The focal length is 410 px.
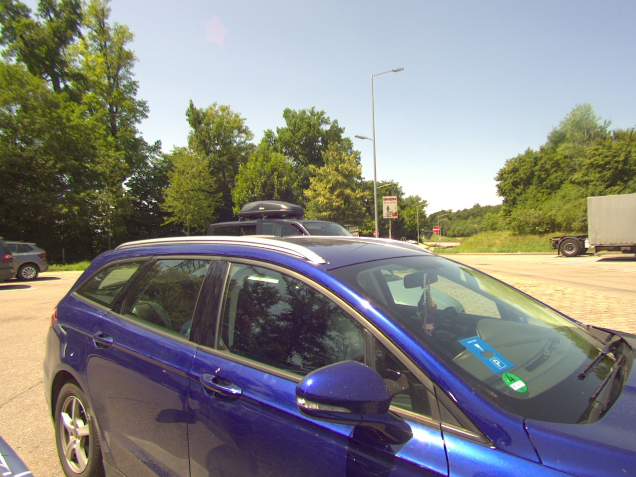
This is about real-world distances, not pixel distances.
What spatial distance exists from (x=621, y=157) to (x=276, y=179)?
29.2 metres

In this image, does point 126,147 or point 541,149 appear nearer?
point 126,147

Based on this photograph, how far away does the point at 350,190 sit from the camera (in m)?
25.3

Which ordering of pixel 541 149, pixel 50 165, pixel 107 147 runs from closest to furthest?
1. pixel 50 165
2. pixel 107 147
3. pixel 541 149

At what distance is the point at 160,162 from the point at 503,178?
134 ft

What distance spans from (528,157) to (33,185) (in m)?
48.4

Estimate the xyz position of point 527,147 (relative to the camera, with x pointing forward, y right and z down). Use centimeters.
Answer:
(4802, 2453, -1033)

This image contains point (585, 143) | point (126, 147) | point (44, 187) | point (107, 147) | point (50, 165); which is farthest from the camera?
point (585, 143)

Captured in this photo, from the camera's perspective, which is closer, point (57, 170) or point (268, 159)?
point (57, 170)

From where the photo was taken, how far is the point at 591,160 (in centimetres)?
3684

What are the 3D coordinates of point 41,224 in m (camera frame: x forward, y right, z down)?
(27.68, -18.84, -0.95)

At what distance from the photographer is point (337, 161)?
83.2ft

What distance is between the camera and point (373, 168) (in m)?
27.3

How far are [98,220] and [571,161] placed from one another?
48608 mm

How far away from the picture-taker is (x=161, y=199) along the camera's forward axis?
37593 millimetres

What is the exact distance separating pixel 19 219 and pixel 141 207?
14.9m

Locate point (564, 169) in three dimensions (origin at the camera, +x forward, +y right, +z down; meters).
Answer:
(46.99, 28.22, -7.66)

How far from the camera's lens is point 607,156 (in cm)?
3684

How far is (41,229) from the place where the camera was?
2690 centimetres

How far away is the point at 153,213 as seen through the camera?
37.9m

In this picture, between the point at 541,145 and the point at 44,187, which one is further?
the point at 541,145

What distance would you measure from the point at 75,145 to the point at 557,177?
47636 mm

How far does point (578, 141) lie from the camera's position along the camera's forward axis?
1701 inches
